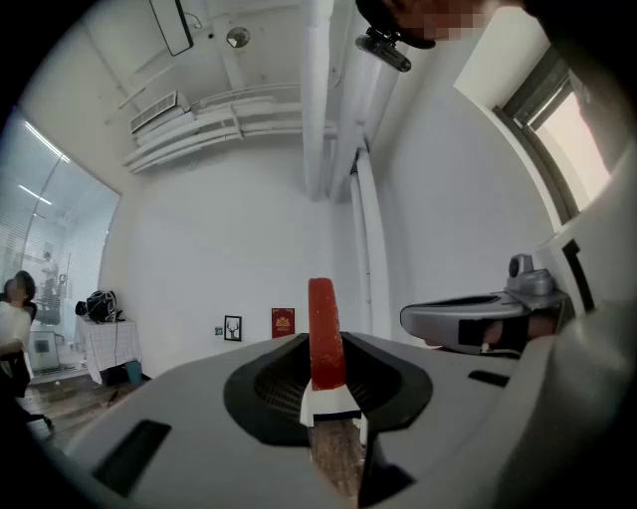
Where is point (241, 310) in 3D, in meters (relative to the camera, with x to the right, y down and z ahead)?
(-0.644, 0.443, 1.097)

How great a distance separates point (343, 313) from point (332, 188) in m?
1.035

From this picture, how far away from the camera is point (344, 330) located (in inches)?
43.29

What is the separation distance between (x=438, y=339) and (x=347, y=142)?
950 mm

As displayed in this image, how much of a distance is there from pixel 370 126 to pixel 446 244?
0.814m

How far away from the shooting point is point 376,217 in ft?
2.451

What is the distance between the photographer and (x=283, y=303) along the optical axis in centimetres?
113.1

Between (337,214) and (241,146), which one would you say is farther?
(241,146)

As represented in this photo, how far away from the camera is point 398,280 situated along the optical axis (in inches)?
35.81

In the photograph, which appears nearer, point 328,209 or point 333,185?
point 333,185

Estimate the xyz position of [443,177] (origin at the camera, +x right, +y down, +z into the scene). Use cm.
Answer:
(52.6, -34.0, 49.5)

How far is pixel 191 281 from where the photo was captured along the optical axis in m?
1.118

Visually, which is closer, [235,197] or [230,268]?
[230,268]

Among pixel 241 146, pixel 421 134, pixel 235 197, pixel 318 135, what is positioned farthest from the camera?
pixel 241 146

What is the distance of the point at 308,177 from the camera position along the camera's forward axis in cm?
107.2

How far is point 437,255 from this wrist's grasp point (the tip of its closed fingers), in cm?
71.1

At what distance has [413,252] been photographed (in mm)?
755

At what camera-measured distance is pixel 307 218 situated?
1.315m

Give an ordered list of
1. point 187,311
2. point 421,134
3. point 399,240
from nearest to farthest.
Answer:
point 421,134, point 399,240, point 187,311

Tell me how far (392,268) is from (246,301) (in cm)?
114.1

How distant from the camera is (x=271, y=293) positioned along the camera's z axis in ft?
3.755

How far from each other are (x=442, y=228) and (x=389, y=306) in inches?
17.07

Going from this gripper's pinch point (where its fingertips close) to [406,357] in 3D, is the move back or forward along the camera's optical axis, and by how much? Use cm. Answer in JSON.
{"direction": "back", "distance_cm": 4.8}

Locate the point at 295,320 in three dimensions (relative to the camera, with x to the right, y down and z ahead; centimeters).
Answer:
(-20.0, 50.1, 110.4)

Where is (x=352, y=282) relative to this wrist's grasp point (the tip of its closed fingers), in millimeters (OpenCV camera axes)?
(253, 164, 1088)

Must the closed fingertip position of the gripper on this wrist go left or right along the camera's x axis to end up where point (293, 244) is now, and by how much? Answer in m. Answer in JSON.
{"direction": "left", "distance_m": 0.242}

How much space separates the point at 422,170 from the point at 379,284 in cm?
61.6
